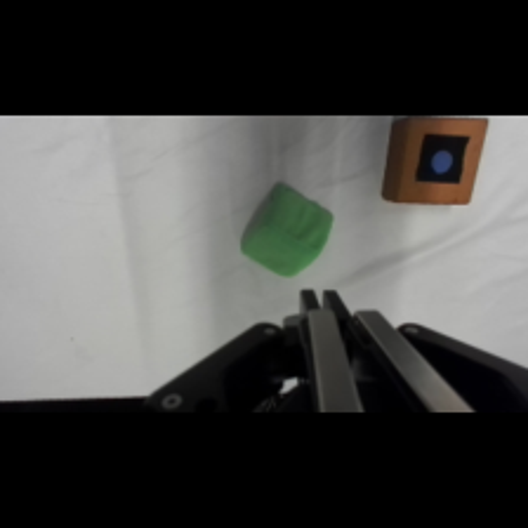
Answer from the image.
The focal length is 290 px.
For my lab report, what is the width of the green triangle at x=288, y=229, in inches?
3.5 in
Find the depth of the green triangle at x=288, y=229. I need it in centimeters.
33.6 cm
